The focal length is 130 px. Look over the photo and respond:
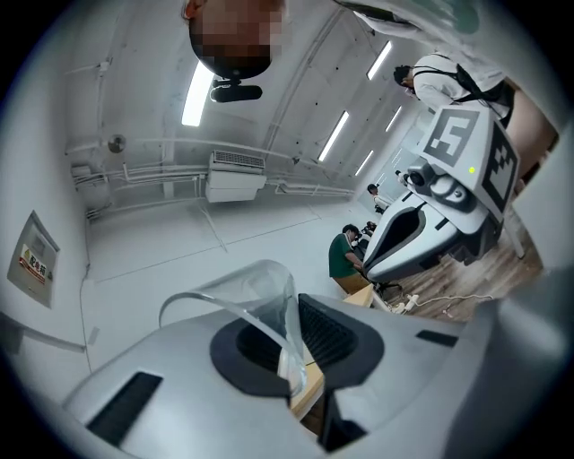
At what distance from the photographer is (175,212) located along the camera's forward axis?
5.569 ft

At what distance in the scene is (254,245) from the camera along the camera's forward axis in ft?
6.57

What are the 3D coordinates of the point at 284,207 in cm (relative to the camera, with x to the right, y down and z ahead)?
(-11.1, -50.5, 315.9)

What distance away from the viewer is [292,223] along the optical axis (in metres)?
2.85

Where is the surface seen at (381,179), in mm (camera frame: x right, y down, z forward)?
(4110, -2203, 5194)

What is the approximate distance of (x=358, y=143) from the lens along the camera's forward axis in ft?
15.29

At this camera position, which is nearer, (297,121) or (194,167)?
(194,167)

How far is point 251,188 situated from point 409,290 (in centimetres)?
303.1

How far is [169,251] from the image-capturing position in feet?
4.29

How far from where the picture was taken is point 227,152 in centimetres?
168.2

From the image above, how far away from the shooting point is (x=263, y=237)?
219.9cm

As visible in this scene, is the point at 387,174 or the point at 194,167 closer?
the point at 194,167

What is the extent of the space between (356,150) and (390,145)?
5.073 feet

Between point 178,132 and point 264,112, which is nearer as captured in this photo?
point 178,132

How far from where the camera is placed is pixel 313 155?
12.148 ft

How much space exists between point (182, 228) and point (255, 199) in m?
1.59

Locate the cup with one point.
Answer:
(238, 295)

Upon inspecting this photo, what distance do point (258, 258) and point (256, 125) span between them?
2239 millimetres
